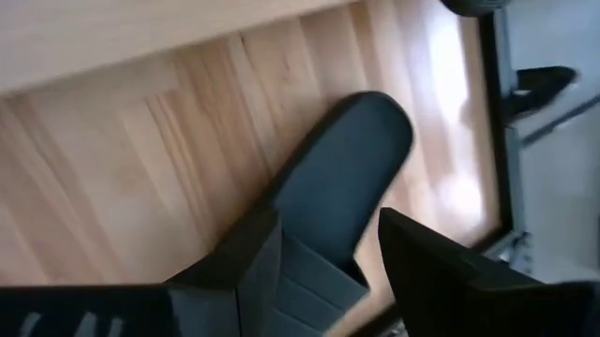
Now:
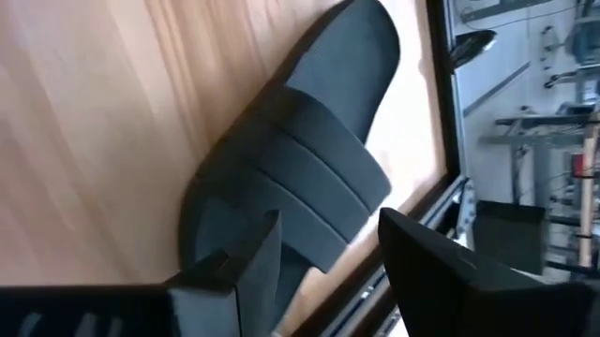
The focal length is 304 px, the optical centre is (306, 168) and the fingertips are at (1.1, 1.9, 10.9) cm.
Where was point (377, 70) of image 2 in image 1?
[387, 155]
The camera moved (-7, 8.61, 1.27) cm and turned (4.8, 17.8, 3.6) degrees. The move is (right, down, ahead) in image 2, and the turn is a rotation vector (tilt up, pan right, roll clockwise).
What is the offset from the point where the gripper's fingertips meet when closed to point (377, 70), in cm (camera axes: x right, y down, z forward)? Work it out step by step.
Match in image 1: (387, 155)
Lens distortion: small
With the camera's turn undone = (387, 155) rotated by (-4.8, -17.8, -3.6) degrees = (291, 179)
Parallax in y = 179 − 70 = 109 px
Pixels from centre = 179 − 168 = 11 px
Depth = (focal length × move down − pixels from centre × move ahead) ÷ parallax = (304 × 8.61 − 11 × 1.27) ÷ 109 = (2617.44 − 13.97) ÷ 109 = 2603.47 ÷ 109 = 23.9 cm
Right of the camera = (x − centre x) × depth ÷ focal length = (377 − 306) × 23.9 ÷ 304 = 5.6 cm
Down from the camera = (y − centre y) × depth ÷ focal length = (70 − 168) × 23.9 ÷ 304 = -7.7 cm
From the fingertips = (right, down, depth) − fingertips = (5.6, -7.7, 23.9) − (1.1, 1.9, 10.9) = (4.5, -9.6, 13.0) cm
Would closing now pinch that exact spot? no
